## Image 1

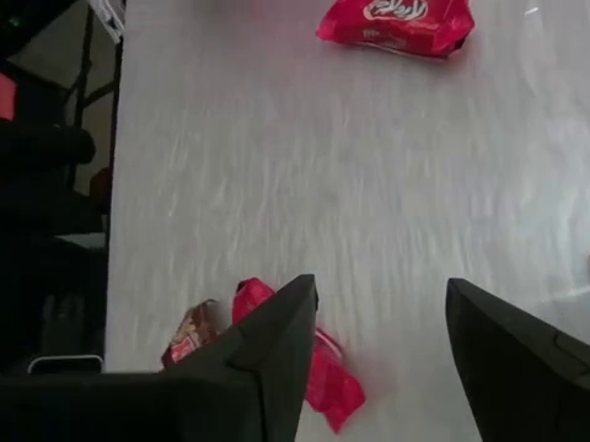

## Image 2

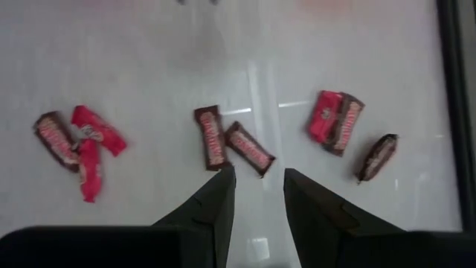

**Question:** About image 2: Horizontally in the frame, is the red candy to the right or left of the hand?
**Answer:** left

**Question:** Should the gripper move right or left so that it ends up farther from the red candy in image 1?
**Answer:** left

